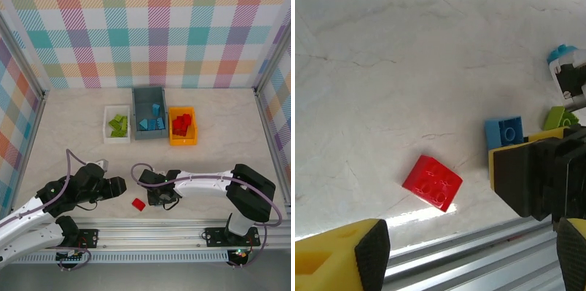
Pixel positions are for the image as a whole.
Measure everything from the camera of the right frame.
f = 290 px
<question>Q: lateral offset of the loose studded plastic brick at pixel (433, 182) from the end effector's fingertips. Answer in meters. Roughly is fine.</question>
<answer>Around 0.03 m left.</answer>
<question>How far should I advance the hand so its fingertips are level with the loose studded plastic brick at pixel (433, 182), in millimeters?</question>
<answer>The loose studded plastic brick at pixel (433, 182) is 121 mm ahead.</answer>
